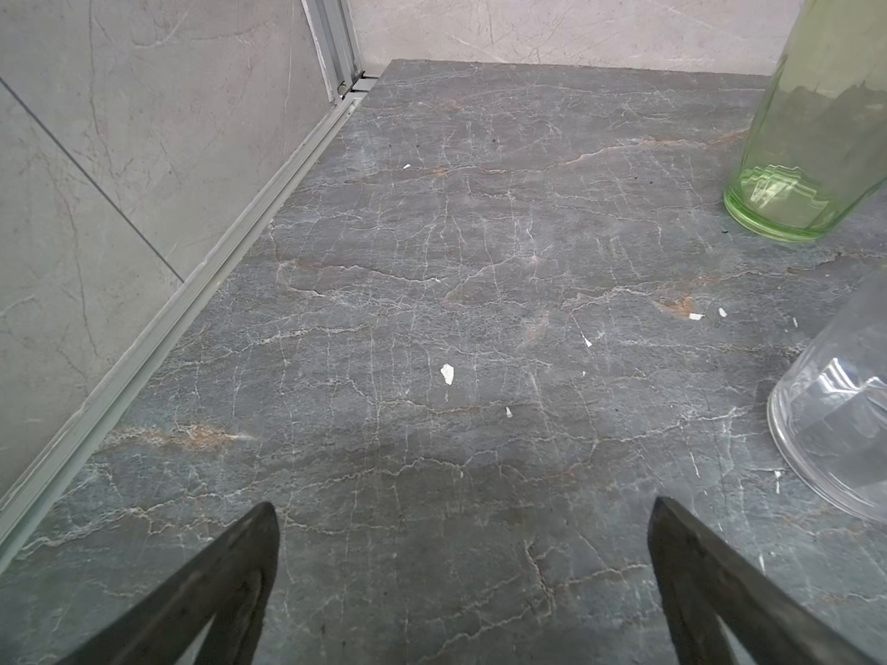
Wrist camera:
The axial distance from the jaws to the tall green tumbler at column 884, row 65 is 117 mm.
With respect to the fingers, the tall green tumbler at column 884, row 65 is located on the right.
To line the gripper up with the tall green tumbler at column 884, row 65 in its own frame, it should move 176 mm to the right and 105 mm up.
